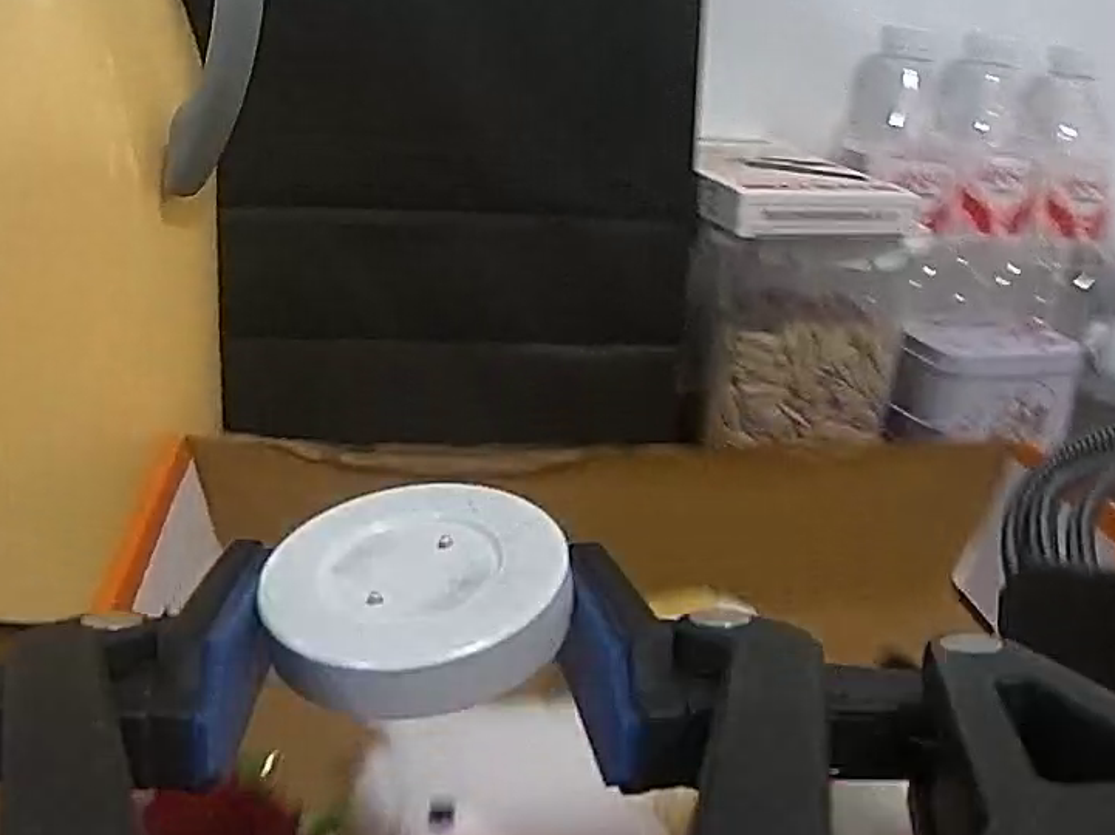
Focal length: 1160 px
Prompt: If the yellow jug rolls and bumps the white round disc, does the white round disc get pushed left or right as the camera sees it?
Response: right

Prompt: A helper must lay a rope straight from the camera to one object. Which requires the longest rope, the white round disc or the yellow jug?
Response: the yellow jug

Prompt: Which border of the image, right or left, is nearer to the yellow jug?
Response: left

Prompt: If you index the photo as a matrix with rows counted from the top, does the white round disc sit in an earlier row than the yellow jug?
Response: no

